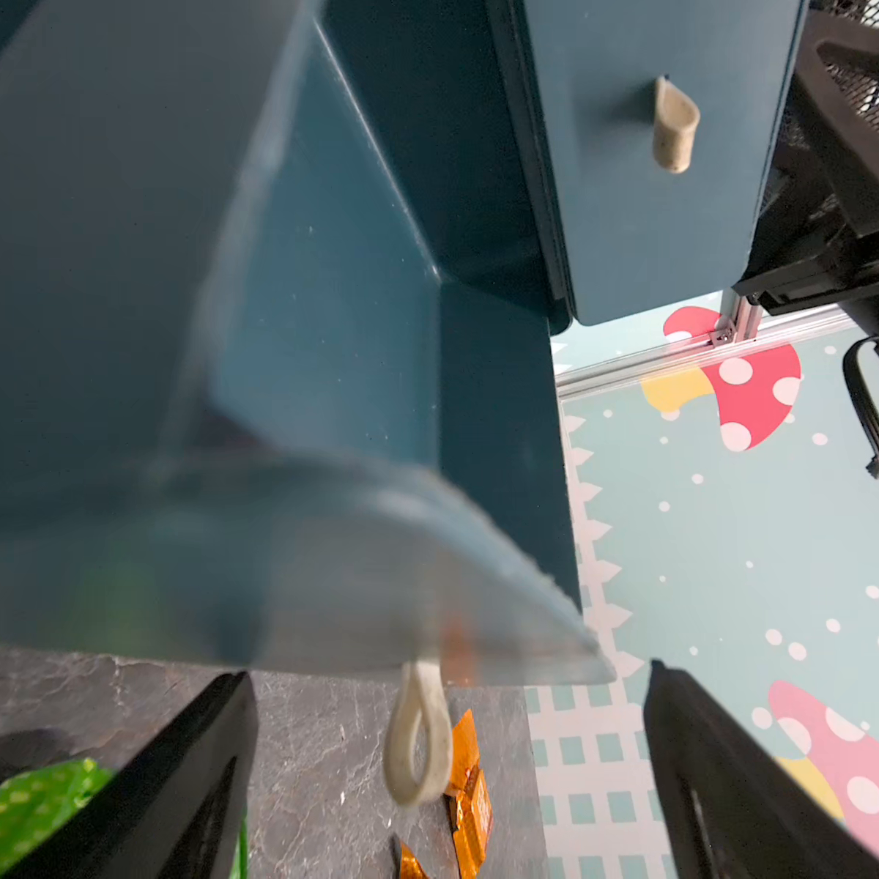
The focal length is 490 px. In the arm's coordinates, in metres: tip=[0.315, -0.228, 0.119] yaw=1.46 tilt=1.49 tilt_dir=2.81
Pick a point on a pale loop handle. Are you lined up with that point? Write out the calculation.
Pale loop handle: at (418, 706)
Where the gripper would land if lowered vertically: (433, 705)
Gap right in the picture ≈ -0.004 m
Gap up in the picture ≈ -0.002 m
Picture right, in the arm's axes = (cos(yaw), sin(yaw)) = (cos(1.46), sin(1.46)) = (0.111, 0.994)
Picture up, in the arm's axes = (-sin(yaw), cos(yaw)) = (-0.994, 0.111)
Move = gap right × picture right + gap up × picture up = -0.004 × (0.111, 0.994) + (-0.002) × (-0.994, 0.111) = (0.002, -0.004) m
Goal = tip + move = (0.315, -0.228) + (0.002, -0.004) = (0.317, -0.232) m
Length of the move = √(0.002² + (-0.004)²) = 0.004 m
Lined up (within 0.02 m)? 0.004 < 0.02, so yes
